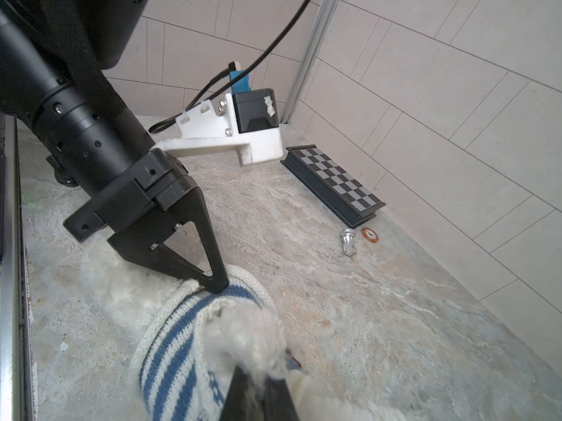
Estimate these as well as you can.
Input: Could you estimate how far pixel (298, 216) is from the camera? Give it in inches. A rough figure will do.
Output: Approximately 20 in.
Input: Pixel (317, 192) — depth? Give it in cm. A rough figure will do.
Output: Approximately 59 cm.
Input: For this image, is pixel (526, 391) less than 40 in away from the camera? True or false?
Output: True.
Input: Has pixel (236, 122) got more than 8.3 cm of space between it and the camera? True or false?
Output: True.
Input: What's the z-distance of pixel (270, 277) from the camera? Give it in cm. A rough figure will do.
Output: Approximately 36 cm.
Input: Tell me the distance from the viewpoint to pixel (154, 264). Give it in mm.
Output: Approximately 157 mm.
